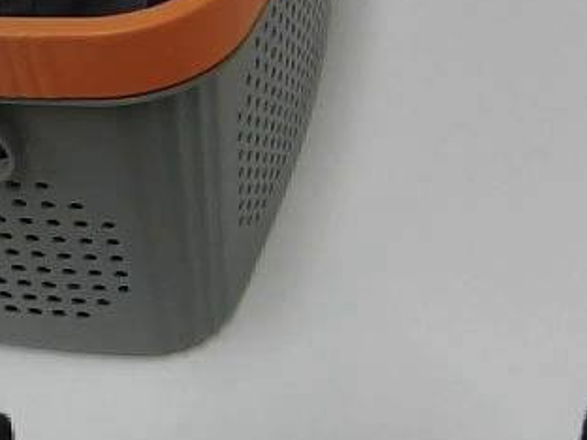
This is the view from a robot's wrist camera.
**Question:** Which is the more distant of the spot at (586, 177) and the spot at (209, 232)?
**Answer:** spot at (586, 177)

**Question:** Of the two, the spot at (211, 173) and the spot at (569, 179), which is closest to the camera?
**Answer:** spot at (211, 173)

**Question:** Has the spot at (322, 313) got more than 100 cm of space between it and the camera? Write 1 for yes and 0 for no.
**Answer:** 0

